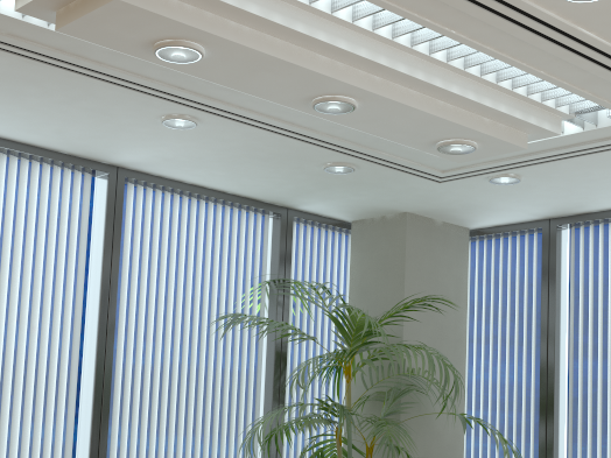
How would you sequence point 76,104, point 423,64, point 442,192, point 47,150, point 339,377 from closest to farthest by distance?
point 423,64, point 76,104, point 47,150, point 442,192, point 339,377

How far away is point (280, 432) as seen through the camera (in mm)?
7213

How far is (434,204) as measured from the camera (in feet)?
26.0

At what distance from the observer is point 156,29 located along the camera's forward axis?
13.9ft

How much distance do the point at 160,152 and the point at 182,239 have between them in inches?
40.3

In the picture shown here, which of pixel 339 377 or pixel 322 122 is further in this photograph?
pixel 339 377

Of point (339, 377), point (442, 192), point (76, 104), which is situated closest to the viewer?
point (76, 104)

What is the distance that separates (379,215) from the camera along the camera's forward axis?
8376mm

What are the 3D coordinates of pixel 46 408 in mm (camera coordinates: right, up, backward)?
(-1727, -1193, -6686)

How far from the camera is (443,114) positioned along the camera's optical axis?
527 centimetres

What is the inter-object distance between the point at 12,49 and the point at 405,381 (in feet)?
14.0

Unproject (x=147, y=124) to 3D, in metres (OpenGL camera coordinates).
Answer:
(-0.94, 0.62, -6.15)

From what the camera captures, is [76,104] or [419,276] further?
[419,276]

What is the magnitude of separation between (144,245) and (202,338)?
33.3 inches

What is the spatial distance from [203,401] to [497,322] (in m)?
2.62

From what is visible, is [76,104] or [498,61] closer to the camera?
[498,61]

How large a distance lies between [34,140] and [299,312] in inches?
108

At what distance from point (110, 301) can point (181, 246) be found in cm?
82

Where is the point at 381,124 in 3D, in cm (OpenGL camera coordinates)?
(39, 53, -539)

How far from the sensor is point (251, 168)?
7076 millimetres

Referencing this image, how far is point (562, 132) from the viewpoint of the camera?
6078 mm

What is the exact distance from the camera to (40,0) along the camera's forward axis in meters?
4.19

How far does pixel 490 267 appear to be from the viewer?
8788 mm
